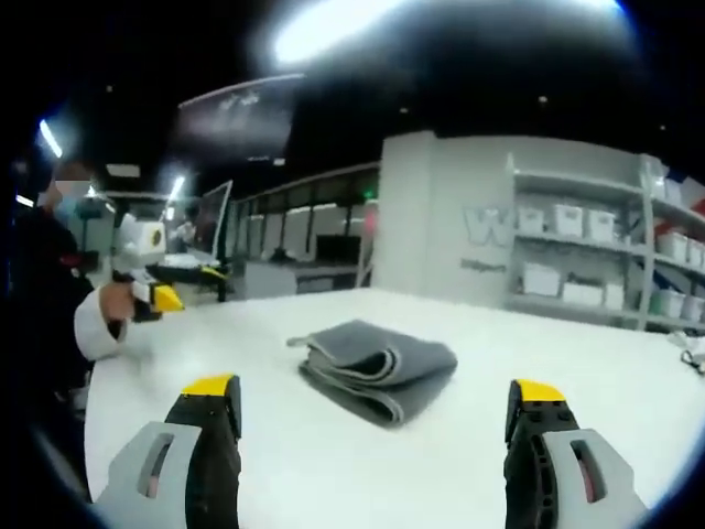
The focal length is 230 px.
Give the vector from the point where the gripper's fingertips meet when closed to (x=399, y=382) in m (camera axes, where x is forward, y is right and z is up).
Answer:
(0.126, 0.027, -0.072)

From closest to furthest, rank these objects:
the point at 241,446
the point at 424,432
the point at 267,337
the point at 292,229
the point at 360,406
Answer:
the point at 241,446
the point at 424,432
the point at 360,406
the point at 267,337
the point at 292,229

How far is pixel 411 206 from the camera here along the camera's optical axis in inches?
102.73

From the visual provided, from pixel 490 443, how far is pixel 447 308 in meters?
0.736

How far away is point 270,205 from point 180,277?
15.921ft

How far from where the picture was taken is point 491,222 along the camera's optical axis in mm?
2290

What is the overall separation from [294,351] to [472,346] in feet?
1.250

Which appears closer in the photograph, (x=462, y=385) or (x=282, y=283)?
(x=462, y=385)

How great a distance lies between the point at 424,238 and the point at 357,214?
1.601 meters

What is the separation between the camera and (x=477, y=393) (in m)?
0.285

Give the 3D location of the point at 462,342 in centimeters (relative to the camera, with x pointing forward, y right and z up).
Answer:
(50.6, 22.5, -16.0)

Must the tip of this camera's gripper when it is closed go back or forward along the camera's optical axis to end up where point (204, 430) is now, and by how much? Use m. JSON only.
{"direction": "back", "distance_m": 0.071}

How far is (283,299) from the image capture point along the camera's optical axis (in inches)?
31.26

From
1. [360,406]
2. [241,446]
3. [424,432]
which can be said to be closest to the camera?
[241,446]

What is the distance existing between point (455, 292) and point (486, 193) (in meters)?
1.207

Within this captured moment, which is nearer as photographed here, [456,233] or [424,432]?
[424,432]

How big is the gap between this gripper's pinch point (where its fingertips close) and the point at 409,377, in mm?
153

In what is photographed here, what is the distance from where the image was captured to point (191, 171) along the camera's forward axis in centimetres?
58.6

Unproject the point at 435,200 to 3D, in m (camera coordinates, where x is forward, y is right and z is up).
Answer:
(2.604, 0.818, 0.884)

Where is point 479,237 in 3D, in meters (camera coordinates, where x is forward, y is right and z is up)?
(2.378, 1.258, 0.411)

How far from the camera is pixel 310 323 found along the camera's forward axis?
1.879ft

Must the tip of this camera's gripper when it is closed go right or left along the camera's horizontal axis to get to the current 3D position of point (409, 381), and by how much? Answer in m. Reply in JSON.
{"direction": "right", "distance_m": 0.042}

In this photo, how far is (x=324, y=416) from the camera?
0.763 feet

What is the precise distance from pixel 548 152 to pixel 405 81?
178.5 cm

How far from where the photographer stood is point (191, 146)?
1.852ft

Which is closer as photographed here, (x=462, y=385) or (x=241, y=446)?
(x=241, y=446)

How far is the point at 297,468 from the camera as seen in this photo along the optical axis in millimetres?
146
